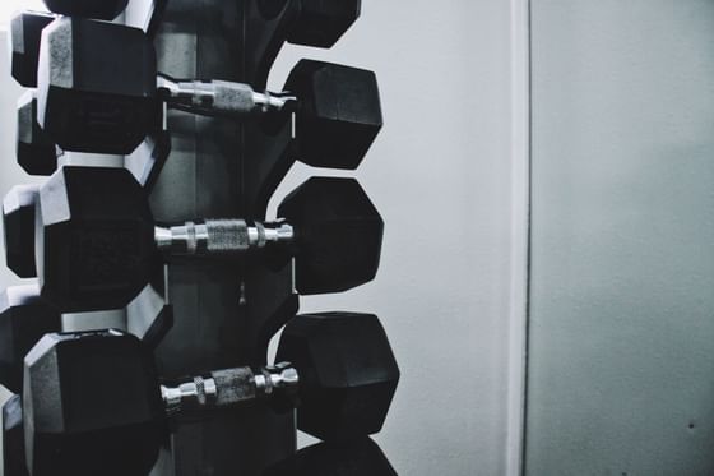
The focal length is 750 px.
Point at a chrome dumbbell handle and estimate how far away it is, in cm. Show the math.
Location: (221, 236)
Edges: (156, 241), (293, 232)
Size in pixels = √((293 - 156)² + (241 - 232)²) = 137 px
Actual size ≈ 12.6 cm
Distance = focal length · actual size / size in pixels = 750 · 12.6 / 137 = 69.0 cm
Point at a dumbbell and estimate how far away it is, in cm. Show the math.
Location: (131, 243)
Edges: (27, 245), (381, 235)
Size in pixels = √((381 - 27)² + (245 - 235)²) = 354 px
Actual size ≈ 31.1 cm
Distance = focal length · actual size / size in pixels = 750 · 31.1 / 354 = 65.9 cm
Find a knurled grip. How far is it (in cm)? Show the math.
Location: (233, 386)
Edges: (217, 389), (254, 382)
Size in pixels = √((254 - 217)² + (389 - 382)²) = 38 px
Actual size ≈ 3.5 cm
Distance = focal length · actual size / size in pixels = 750 · 3.5 / 38 = 69.1 cm
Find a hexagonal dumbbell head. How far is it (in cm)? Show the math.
Location: (93, 239)
Edges: (92, 309), (94, 167)
Size in pixels = √((94 - 92)² + (309 - 167)²) = 142 px
Actual size ≈ 11.9 cm
Distance = focal length · actual size / size in pixels = 750 · 11.9 / 142 = 62.9 cm
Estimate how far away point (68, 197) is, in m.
0.626
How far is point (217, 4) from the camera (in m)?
0.740
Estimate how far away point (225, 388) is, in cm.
69.2
